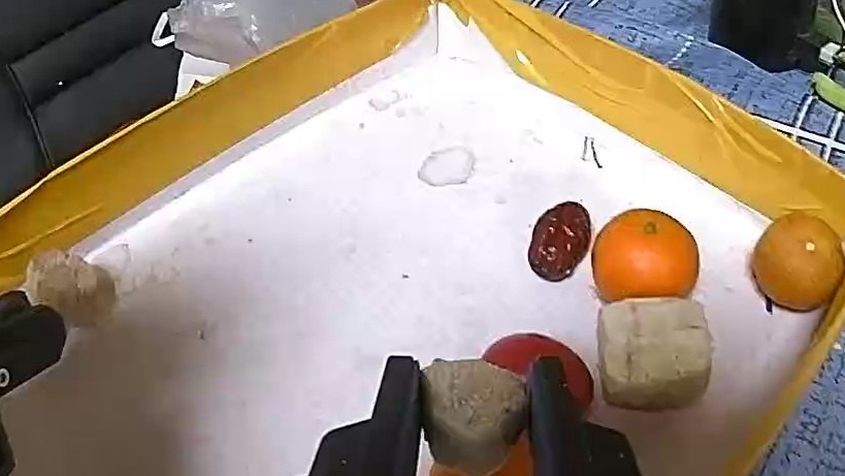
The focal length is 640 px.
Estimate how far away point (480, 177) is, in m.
0.251
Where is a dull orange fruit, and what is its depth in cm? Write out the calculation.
Pixel: (645, 251)
Opposite edges: (591, 257), (697, 250)
Size in the image = √((697 − 591)² + (257 − 250)²) = 106 px
Physical size ≈ 3.3 cm
Depth = focal length × physical size / size in the image = 640 × 3.3 / 106 = 19.9 cm
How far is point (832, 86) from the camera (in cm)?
26.9
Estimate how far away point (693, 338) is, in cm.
16.0
